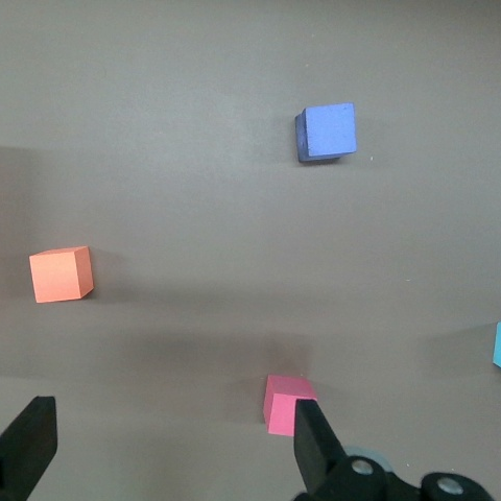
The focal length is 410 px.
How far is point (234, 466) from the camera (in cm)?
61.6
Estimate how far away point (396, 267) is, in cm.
56.8
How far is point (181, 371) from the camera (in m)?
0.597
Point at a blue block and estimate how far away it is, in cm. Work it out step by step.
Pixel: (326, 127)
Edge pixels: (323, 106), (328, 159)
Apparent size = √((328 − 323)² + (159 − 106)²) = 53 px
Physical size ≈ 6.3 cm
Depth = focal length × physical size / apparent size = 410 × 6.3 / 53 = 48.7 cm
